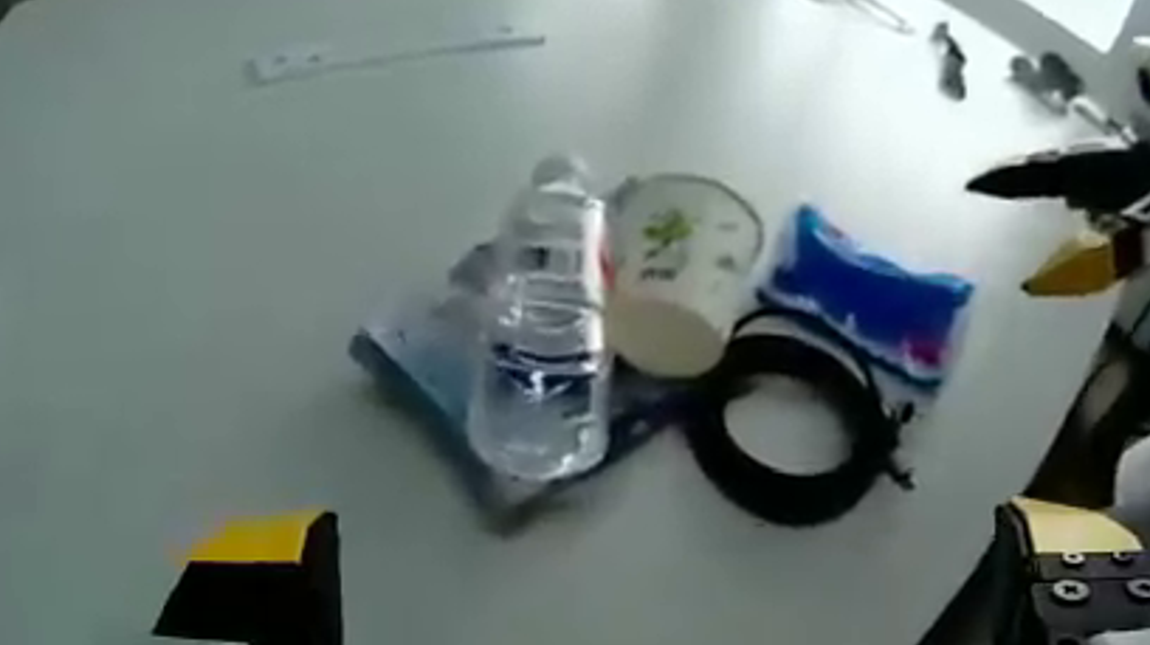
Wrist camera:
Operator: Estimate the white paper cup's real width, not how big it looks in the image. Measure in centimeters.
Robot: 6.4cm
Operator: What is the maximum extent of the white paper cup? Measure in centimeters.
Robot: 9.6cm
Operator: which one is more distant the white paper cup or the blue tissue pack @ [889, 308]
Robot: the blue tissue pack
